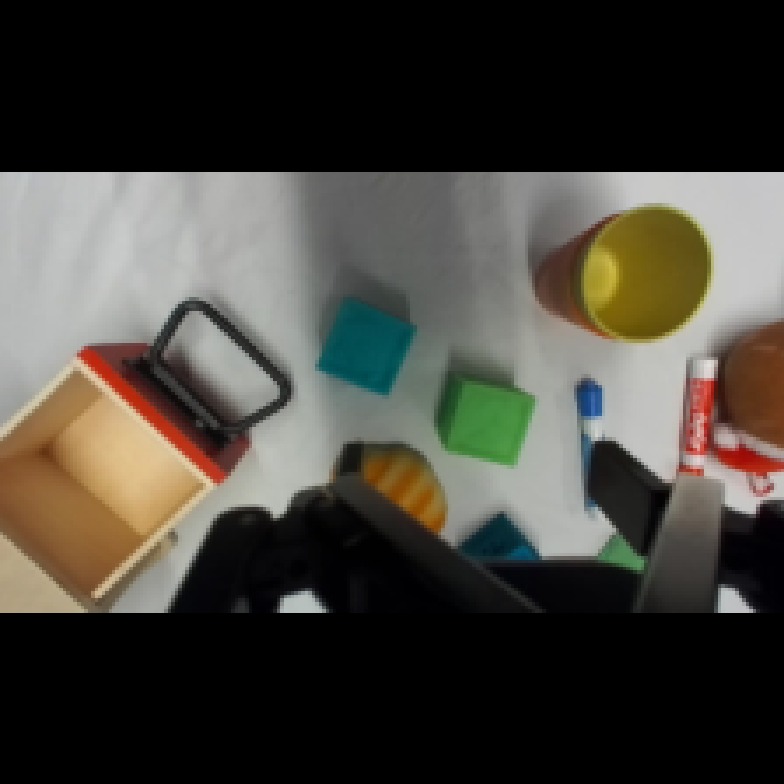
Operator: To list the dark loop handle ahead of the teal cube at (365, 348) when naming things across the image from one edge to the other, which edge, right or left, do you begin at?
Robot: left
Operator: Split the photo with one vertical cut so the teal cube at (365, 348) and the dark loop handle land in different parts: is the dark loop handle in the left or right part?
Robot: left
